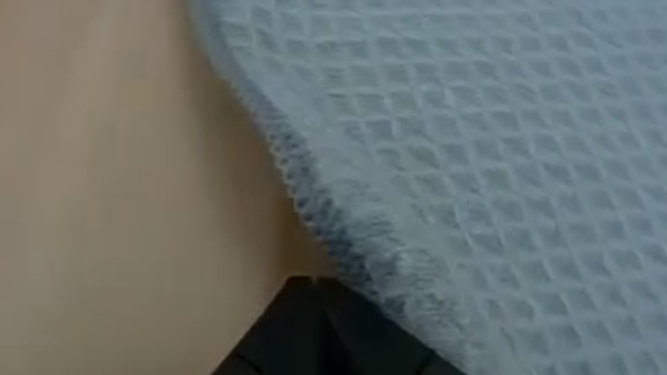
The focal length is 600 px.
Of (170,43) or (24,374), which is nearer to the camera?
(24,374)

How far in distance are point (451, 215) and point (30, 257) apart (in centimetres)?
7.6

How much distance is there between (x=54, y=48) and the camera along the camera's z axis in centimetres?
11.0

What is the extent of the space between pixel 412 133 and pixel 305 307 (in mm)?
46

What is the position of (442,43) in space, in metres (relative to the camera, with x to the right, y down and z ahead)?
(0.023, -0.031, 0.133)

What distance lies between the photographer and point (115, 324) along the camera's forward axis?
0.093 metres

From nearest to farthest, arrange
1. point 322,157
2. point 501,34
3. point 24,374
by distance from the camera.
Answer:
1. point 24,374
2. point 322,157
3. point 501,34

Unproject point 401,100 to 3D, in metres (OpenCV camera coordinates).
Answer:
(0.013, -0.017, 0.124)

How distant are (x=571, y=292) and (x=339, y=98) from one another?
0.189ft

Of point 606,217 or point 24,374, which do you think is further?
point 606,217

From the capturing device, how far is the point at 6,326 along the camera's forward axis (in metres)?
0.089

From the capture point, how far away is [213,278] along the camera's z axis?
10.1 centimetres

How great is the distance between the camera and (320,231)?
0.106 meters

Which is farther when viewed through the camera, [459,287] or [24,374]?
[459,287]

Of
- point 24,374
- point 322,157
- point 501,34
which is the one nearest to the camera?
point 24,374

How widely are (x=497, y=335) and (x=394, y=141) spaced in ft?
0.134

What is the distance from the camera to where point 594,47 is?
0.145m

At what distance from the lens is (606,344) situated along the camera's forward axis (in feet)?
0.377

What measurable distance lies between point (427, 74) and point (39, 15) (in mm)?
79

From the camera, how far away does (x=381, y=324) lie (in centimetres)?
8.5

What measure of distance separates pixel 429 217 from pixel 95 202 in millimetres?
61

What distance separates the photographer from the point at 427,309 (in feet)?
0.339

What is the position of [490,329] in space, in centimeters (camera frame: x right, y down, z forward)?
(2.8, 2.5, 10.9)
